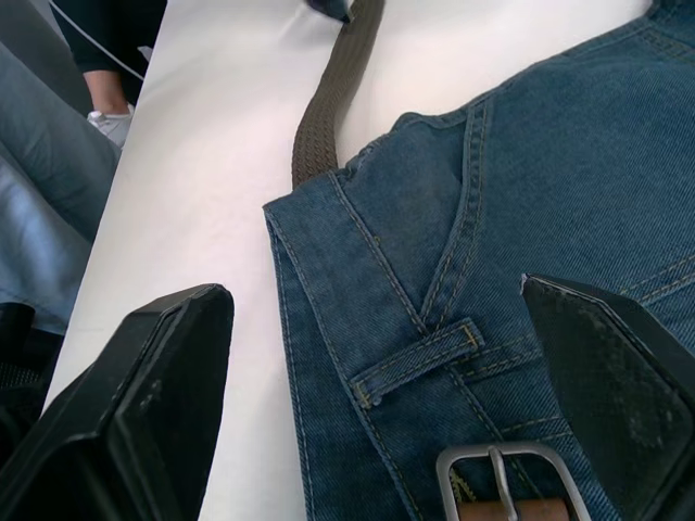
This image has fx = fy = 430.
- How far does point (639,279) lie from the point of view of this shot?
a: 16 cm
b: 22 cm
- a: 16 cm
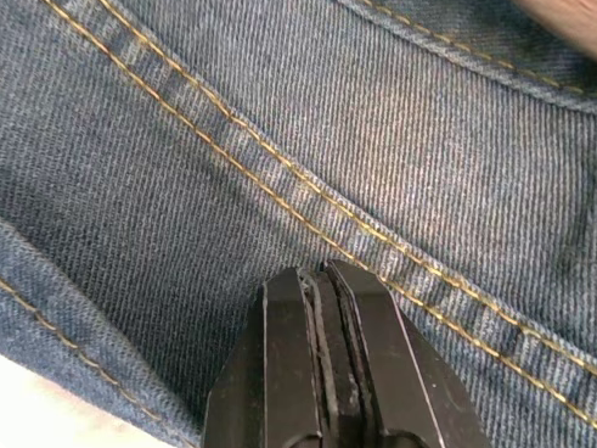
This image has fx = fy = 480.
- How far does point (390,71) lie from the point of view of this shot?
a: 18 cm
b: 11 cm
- b: 11 cm
